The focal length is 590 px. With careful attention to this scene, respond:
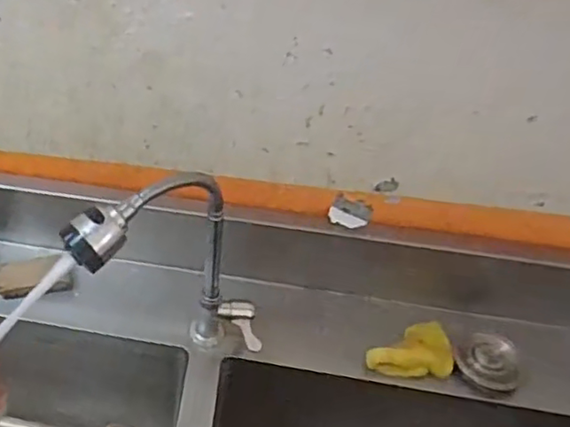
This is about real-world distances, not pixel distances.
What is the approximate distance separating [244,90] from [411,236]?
0.303m

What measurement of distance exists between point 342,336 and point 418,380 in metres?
0.105

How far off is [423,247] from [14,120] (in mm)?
565

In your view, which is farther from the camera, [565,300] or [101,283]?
[565,300]

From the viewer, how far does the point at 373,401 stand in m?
0.930

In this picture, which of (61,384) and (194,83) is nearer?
(194,83)

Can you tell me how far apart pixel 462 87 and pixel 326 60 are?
0.469 ft

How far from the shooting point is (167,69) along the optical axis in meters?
0.655

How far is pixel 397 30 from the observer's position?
630 mm

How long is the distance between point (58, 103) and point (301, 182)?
0.323 meters

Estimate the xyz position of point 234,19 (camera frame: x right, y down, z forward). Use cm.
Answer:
(-5.4, -20.0, 60.9)

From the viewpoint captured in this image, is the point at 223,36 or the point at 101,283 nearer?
the point at 223,36

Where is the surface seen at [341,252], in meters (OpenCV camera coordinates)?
(0.069, 0.051, 0.837)

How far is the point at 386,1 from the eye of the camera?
609 millimetres

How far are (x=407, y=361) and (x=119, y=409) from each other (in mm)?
386

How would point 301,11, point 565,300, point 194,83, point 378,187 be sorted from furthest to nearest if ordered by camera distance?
point 565,300 > point 378,187 > point 194,83 > point 301,11

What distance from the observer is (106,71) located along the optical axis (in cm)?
66.6

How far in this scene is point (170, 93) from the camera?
680 mm

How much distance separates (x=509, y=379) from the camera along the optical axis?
0.789 metres

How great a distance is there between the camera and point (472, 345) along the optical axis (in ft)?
2.659

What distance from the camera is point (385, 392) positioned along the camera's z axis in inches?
36.73

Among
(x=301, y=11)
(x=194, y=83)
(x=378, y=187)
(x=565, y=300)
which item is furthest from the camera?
(x=565, y=300)

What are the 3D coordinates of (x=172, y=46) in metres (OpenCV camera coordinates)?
(-0.124, -0.184, 0.636)
